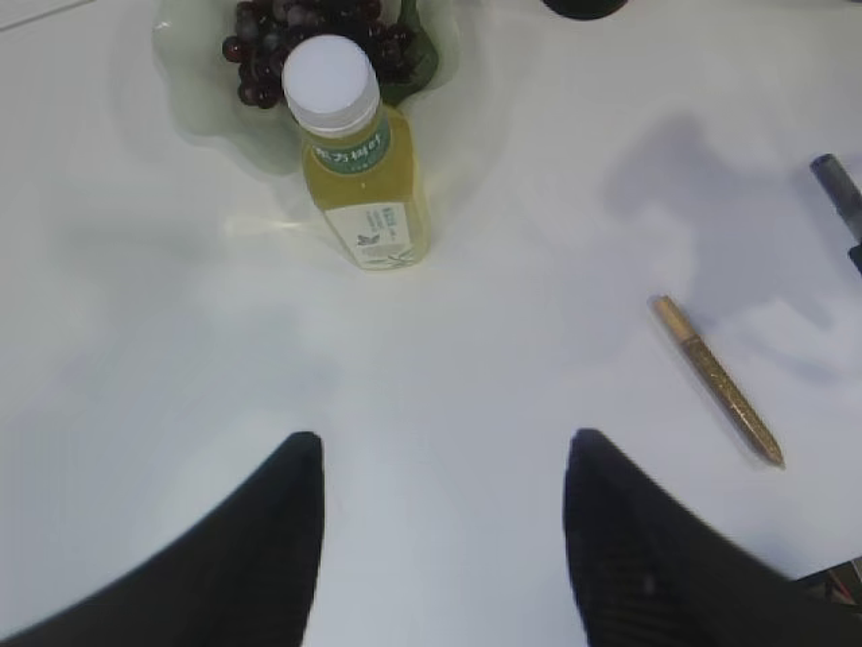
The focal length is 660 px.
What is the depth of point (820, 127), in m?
0.48
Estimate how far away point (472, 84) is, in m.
0.51
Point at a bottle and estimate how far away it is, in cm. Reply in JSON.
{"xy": [364, 182], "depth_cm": 34.2}
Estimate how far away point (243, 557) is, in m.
0.08
